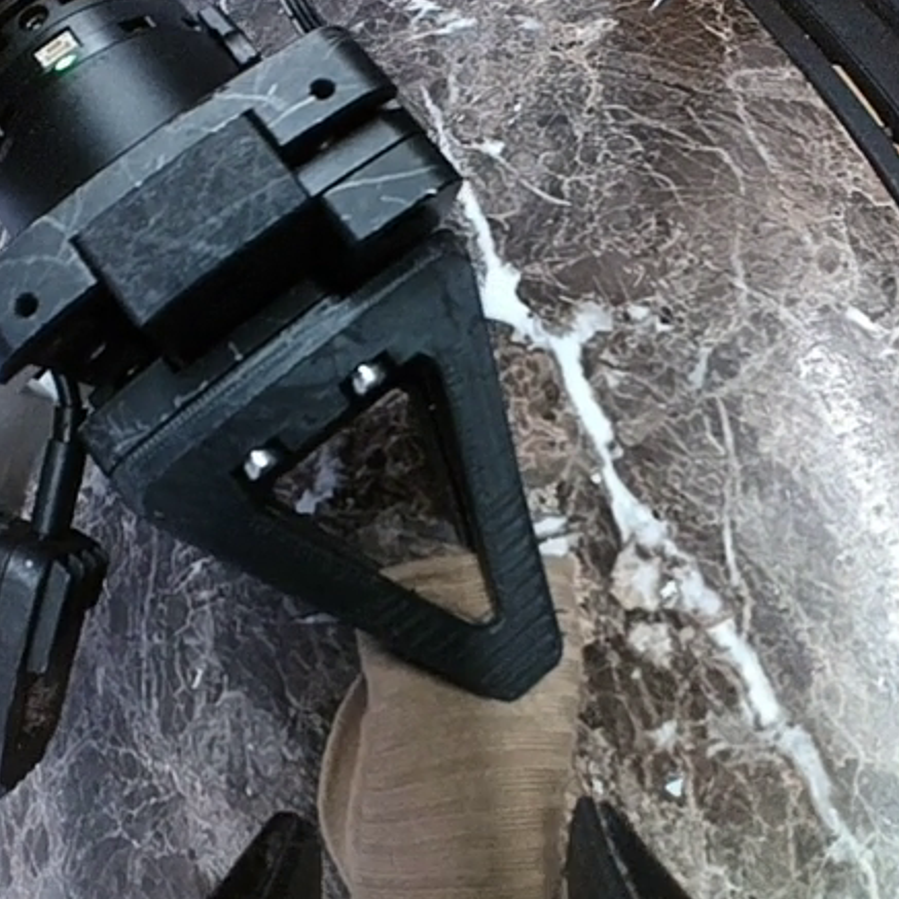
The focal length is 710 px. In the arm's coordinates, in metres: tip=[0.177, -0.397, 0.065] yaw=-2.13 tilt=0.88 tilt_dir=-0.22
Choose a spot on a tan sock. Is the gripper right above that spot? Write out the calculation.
Tan sock: pixel (447, 790)
Spot straight below the gripper: (497, 816)
Error right in the picture ≈ -0.009 m
Error up in the picture ≈ 0.005 m
Picture right, in the arm's axes = (cos(yaw), sin(yaw)) = (cos(-2.13), sin(-2.13)) = (-0.531, -0.848)
Picture up, in the arm's axes = (-sin(yaw), cos(yaw)) = (0.848, -0.531)
Move = error right × picture right + error up × picture up = -0.009 × (-0.531, -0.848) + 0.005 × (0.848, -0.531) = (0.009, 0.005) m
New position = tip + move = (0.177, -0.397) + (0.009, 0.005) = (0.186, -0.392) m
Distance to move = √(0.009² + 0.005²) = 0.010 m
Lined up (within 0.02 m)? 0.010 < 0.02, so yes
